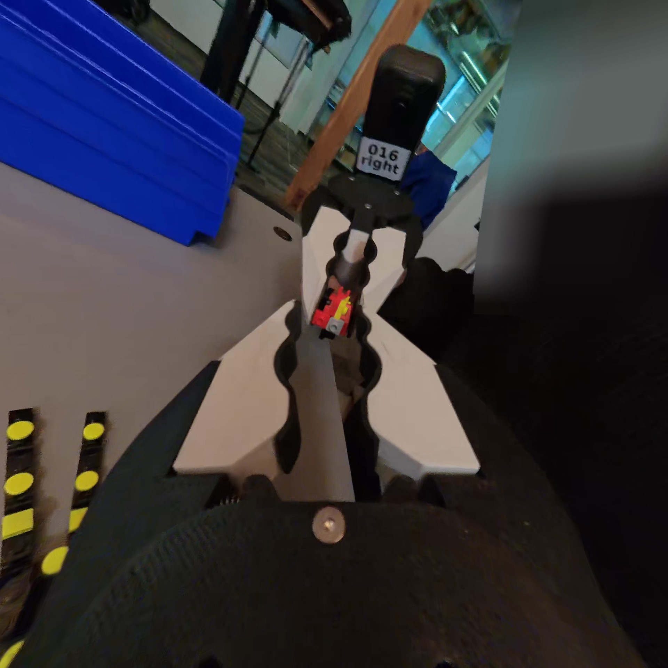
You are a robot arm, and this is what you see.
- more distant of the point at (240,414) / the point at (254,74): The point at (254,74)
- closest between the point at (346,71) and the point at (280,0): The point at (280,0)
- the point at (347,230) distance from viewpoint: 0.197 m
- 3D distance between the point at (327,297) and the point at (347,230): 0.066 m
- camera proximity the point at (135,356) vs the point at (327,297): The point at (327,297)
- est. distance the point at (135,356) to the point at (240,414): 0.156 m
